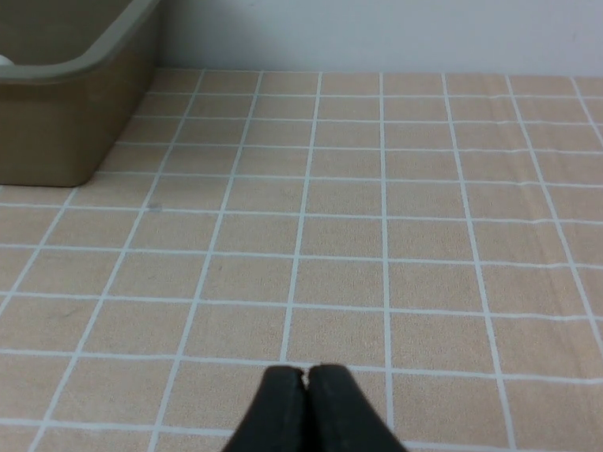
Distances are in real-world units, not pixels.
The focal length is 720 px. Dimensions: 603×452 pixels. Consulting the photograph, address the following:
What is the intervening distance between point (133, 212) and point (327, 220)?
0.375 feet

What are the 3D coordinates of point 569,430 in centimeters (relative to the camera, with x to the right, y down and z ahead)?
(10.7, 8.2, 28.9)

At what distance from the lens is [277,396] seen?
3.99 inches

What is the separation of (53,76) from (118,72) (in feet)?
0.277

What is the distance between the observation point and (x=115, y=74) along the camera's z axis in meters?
0.444

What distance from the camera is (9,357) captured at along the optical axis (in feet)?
1.070

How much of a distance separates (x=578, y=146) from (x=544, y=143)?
0.069 ft

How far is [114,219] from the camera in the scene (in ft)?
1.365

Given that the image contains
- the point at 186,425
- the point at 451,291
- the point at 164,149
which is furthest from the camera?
the point at 164,149

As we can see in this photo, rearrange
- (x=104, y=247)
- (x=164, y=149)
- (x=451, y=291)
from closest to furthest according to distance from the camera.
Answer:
(x=451, y=291)
(x=104, y=247)
(x=164, y=149)

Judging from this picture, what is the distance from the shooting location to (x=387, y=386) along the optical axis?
1.015ft

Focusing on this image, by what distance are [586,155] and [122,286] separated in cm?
30.0

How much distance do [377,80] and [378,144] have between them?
0.101 m

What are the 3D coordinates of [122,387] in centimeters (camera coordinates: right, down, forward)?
(-7.8, 7.1, 31.1)

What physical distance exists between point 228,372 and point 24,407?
87 mm

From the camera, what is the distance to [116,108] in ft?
1.548

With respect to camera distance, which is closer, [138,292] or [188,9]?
[138,292]

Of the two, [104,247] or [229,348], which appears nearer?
[229,348]

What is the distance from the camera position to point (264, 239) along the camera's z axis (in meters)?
0.398

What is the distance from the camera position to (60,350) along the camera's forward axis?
0.330 meters

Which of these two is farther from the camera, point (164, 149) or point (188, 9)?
point (188, 9)

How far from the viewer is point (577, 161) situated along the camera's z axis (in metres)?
0.459

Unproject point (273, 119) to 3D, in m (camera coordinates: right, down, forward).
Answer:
(-0.020, -0.077, 0.516)
